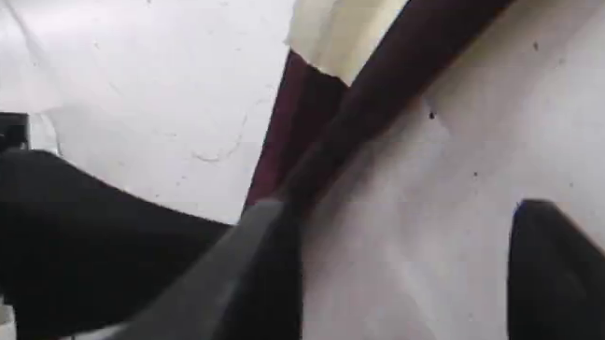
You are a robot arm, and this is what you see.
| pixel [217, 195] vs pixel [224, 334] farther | pixel [217, 195] |
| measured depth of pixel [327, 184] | 9.5 inches |
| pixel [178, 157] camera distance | 14.6 inches |
